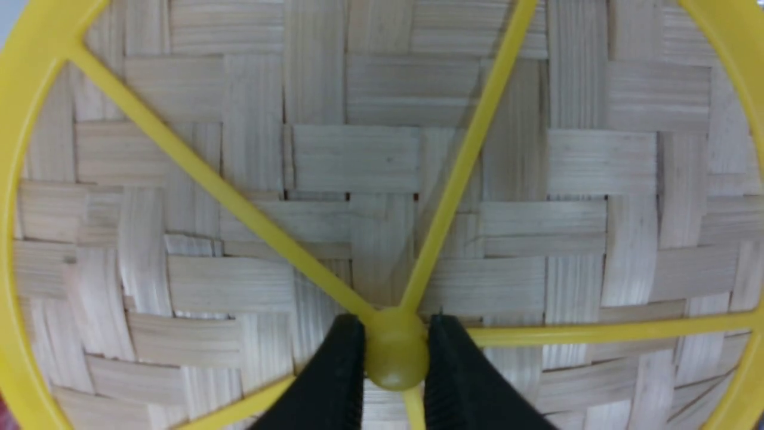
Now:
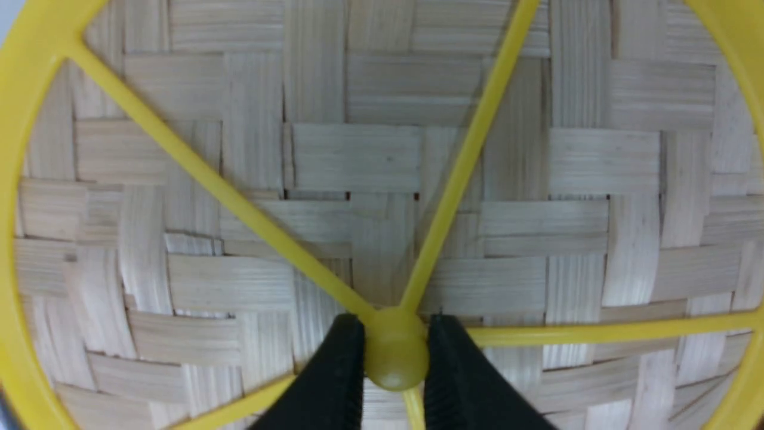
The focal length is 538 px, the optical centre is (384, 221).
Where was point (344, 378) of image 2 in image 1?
on the gripper
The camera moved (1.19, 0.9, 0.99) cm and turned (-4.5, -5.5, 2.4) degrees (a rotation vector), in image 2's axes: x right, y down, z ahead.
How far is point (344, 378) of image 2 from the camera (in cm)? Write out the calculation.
Match in image 1: it moves with the camera, so can't triangulate
Depth ≈ 8.8 cm
